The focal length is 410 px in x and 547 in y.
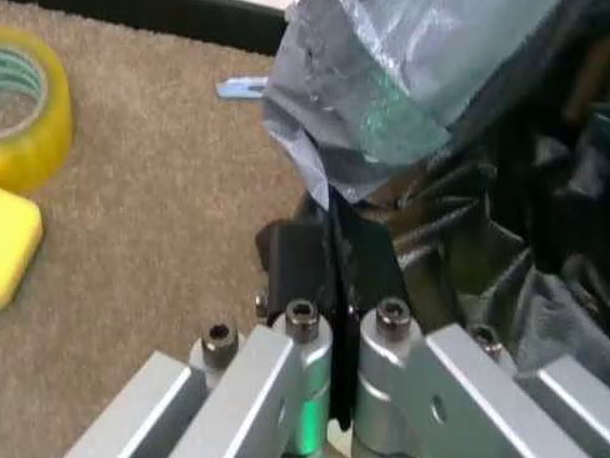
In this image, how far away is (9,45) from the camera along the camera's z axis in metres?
0.362

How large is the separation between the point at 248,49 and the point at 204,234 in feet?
0.691

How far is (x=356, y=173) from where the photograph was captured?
122 millimetres

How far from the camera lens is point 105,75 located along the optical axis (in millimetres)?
436

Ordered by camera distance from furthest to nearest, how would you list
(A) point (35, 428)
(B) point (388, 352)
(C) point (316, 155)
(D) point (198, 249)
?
(D) point (198, 249) → (A) point (35, 428) → (C) point (316, 155) → (B) point (388, 352)

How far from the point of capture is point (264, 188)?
1.481ft

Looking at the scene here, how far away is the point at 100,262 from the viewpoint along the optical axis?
36.1 centimetres

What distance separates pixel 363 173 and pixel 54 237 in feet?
1.109

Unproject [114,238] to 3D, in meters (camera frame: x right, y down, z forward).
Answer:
(-0.179, 0.007, 0.375)

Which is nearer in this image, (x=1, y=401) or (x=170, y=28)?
(x=1, y=401)

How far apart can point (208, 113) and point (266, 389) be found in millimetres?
424

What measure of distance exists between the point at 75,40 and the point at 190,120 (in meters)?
0.145

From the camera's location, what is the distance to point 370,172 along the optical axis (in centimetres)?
12.1

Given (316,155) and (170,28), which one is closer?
(316,155)

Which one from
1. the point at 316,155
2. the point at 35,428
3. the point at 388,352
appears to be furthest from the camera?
the point at 35,428

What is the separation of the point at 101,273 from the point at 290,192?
0.673ft

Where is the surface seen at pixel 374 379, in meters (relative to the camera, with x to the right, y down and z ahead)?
(0.015, 0.025, 0.091)

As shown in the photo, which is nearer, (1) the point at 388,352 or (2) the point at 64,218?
(1) the point at 388,352

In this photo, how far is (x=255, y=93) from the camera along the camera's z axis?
1.613ft

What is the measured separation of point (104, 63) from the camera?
44.0 cm

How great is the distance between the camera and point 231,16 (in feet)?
1.589

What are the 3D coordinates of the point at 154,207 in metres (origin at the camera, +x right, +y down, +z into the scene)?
(-0.150, -0.017, 0.400)
